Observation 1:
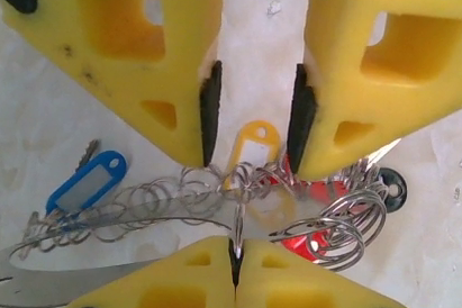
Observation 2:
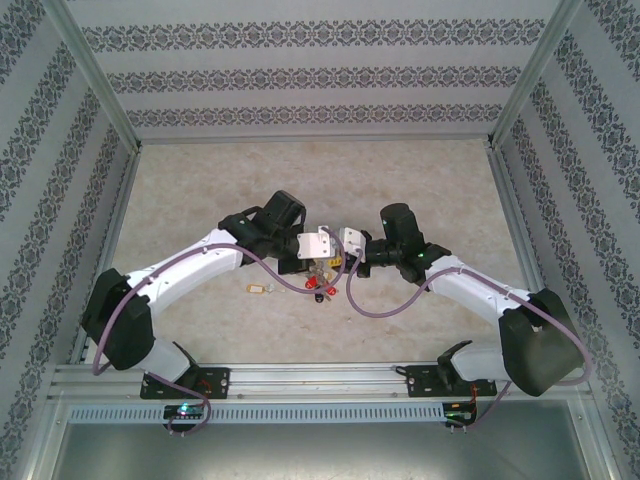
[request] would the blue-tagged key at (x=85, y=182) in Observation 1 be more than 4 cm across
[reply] No.
